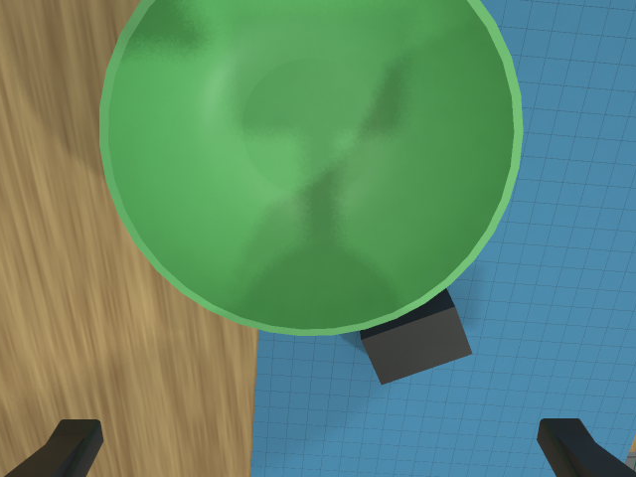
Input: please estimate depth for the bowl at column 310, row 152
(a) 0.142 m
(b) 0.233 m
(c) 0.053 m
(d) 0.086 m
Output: b
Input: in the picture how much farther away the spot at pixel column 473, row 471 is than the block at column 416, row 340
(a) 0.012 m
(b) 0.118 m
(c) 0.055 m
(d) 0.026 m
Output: c
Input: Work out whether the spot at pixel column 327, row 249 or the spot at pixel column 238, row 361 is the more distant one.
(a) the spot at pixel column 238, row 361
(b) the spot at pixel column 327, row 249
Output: a
